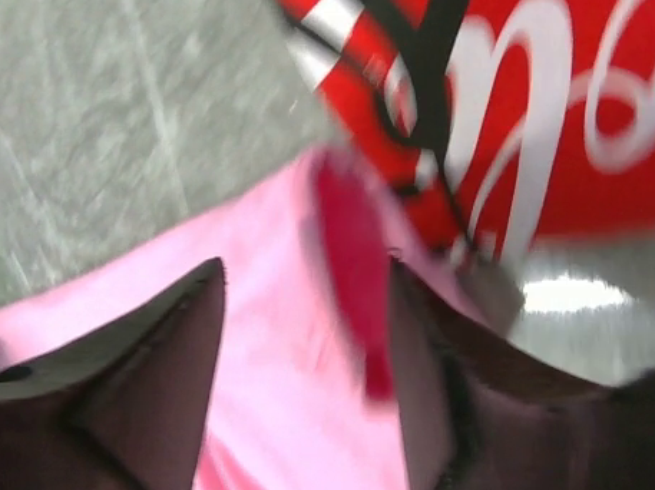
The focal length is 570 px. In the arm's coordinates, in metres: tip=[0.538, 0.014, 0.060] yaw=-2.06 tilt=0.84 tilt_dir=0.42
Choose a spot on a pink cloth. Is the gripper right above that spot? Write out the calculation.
Pink cloth: pixel (301, 470)
Going straight down, the gripper lands at: (327, 260)
Error right in the image ≈ -0.037 m
Error up in the image ≈ -0.128 m
Image right, in the arm's axes = (cos(yaw), sin(yaw)) = (cos(-2.06), sin(-2.06)) = (-0.470, -0.883)
Image up, in the arm's axes = (-sin(yaw), cos(yaw)) = (0.883, -0.470)
Move = error right × image right + error up × image up = -0.037 × (-0.470, -0.883) + (-0.128) × (0.883, -0.470) = (-0.096, 0.093) m
New position = tip + move = (0.538, 0.014) + (-0.096, 0.093) = (0.442, 0.107) m
Length of the move = √((-0.096)² + 0.093²) = 0.134 m
Lined up (within 0.02 m)? 0.134 ≥ 0.02, so no
